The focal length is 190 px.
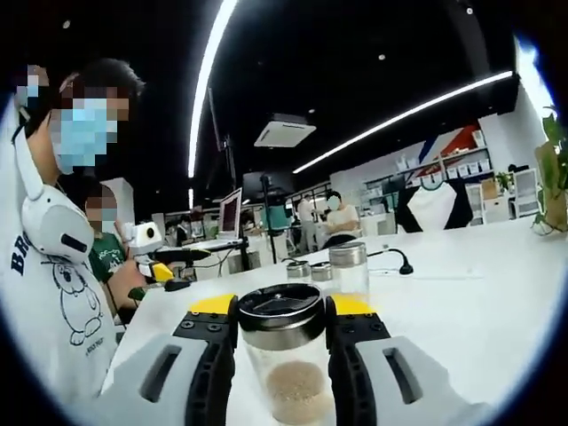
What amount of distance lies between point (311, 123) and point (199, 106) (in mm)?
2034

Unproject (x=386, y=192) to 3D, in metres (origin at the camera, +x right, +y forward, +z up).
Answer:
(2.246, 3.573, 0.446)

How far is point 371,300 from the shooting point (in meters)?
0.294

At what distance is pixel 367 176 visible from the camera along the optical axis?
4.987m

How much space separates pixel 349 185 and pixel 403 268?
5.282 m

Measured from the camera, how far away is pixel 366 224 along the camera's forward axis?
3.280 metres

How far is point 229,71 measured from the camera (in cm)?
182.5

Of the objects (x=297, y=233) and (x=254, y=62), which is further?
(x=297, y=233)

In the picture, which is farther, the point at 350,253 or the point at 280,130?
the point at 280,130

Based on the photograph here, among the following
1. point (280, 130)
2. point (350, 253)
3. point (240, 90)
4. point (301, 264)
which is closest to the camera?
point (350, 253)

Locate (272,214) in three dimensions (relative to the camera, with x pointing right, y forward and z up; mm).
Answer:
(-113, 2135, -17)

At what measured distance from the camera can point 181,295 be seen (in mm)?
454

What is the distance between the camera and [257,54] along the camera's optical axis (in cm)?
163.4

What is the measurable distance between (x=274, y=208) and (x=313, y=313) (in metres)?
2.056

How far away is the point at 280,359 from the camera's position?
0.082 meters

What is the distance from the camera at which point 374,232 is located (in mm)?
3273

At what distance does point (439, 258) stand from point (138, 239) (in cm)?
73.9
